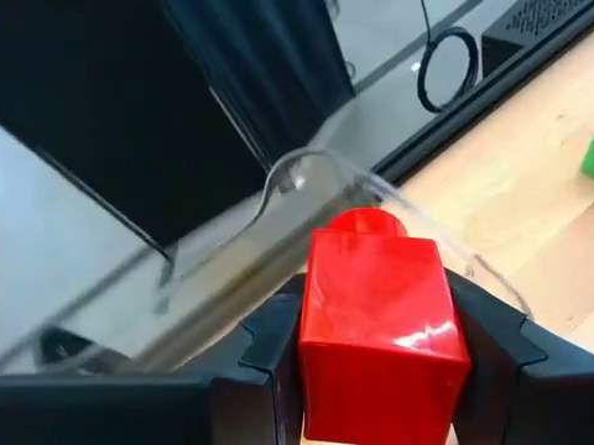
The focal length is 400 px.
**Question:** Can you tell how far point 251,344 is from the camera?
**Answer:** 6.8 cm.

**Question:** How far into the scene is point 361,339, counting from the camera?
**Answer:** 7.3 cm.

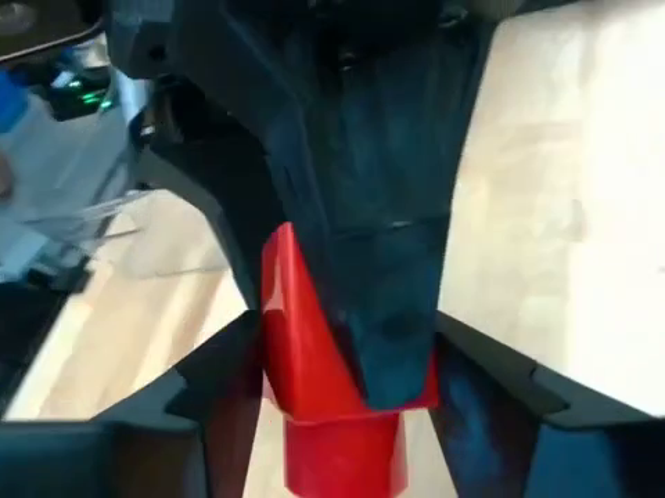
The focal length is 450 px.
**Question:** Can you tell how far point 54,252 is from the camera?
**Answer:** 47.5 cm.

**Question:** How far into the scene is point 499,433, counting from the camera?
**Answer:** 7.1 cm.

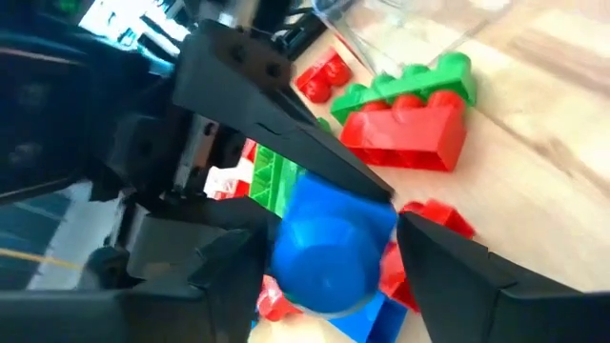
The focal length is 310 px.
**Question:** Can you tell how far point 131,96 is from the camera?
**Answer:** 11.1 cm.

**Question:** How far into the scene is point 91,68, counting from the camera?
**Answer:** 10.2 cm.

